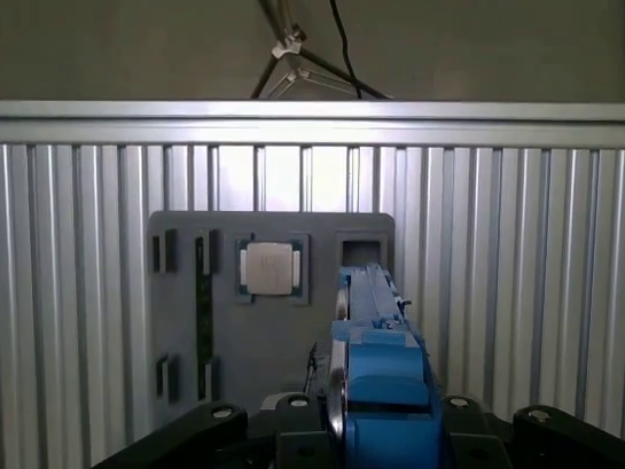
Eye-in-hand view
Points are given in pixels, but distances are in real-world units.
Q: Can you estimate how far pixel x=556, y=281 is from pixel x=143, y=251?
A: 13.9 inches
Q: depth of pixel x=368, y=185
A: 14.8 inches
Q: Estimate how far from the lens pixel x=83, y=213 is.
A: 15.6 inches
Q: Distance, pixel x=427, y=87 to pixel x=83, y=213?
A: 36.5 inches
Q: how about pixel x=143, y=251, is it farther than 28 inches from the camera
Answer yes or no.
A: No
